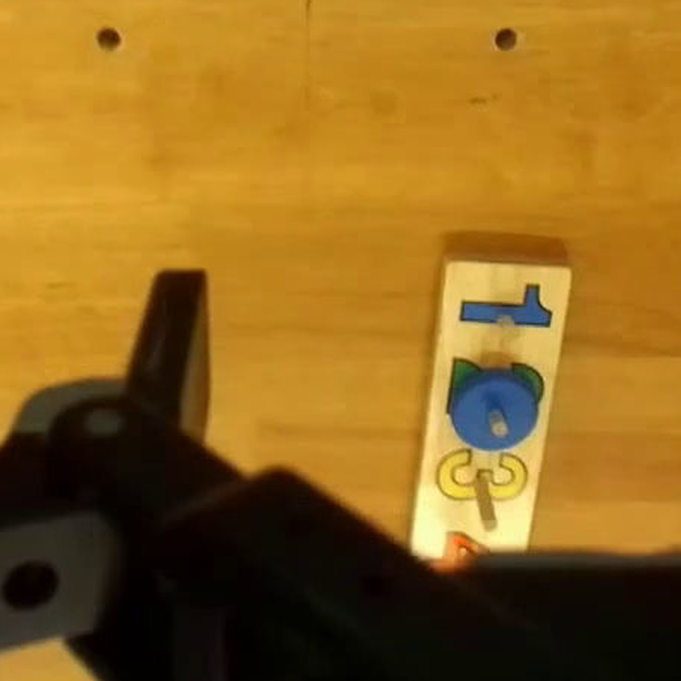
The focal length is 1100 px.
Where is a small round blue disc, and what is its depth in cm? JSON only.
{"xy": [495, 408], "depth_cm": 47.4}
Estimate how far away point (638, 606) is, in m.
0.09
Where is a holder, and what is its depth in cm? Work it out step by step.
Pixel: (456, 342)
Opposite edges: (429, 394), (549, 409)
Span in the image = sqrt((549 - 429)^2 + (409 - 394)^2) = 121 px
True span ≈ 5.2 cm
Distance = focal length * true span / span in the image = 1100 * 5.2 / 121 = 47.3 cm
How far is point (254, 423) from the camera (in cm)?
49.8
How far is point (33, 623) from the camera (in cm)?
11.3
